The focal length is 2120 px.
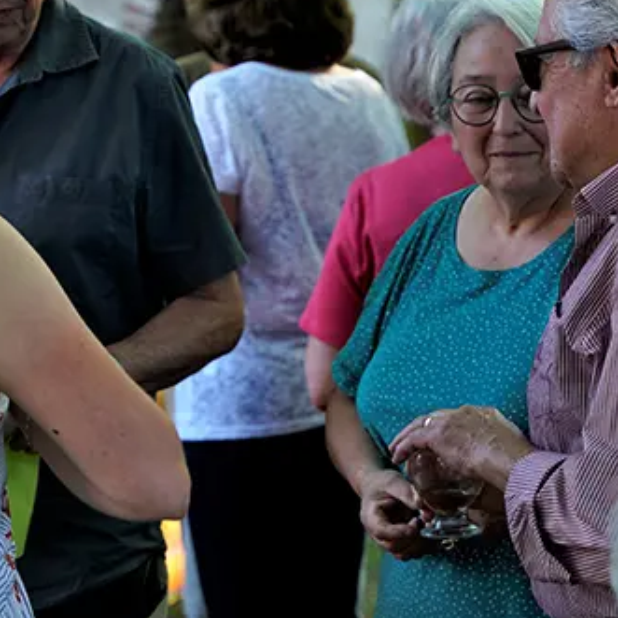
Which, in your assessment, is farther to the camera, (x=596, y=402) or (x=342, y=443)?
(x=342, y=443)

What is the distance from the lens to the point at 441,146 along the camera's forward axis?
407 cm

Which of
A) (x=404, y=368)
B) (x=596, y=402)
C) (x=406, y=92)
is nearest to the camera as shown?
(x=596, y=402)

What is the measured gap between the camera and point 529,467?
9.44ft

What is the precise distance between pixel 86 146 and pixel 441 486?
830 millimetres

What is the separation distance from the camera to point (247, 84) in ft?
14.8

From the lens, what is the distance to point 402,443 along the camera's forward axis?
3063mm

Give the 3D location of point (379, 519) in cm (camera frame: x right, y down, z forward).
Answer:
(11, 32, 323)

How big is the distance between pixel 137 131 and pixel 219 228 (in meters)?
0.21

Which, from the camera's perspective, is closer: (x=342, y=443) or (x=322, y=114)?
(x=342, y=443)

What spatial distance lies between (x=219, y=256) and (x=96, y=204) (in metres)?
0.23

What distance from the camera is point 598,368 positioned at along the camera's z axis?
2859mm

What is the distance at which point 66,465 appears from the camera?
273 cm

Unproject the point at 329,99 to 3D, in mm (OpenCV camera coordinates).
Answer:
(45, -453, 4607)

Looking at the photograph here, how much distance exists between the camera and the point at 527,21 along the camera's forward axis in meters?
3.41

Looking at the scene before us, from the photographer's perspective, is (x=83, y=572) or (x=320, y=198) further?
(x=320, y=198)

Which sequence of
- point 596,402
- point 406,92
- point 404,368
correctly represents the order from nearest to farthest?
point 596,402, point 404,368, point 406,92

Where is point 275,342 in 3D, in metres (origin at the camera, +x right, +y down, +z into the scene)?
(-0.07, 0.07, 4.57)

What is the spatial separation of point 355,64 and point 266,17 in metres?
0.59

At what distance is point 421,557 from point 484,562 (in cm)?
11

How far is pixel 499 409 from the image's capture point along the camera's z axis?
3.12 m

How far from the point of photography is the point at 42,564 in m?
3.44

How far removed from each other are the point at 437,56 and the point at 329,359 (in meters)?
0.69
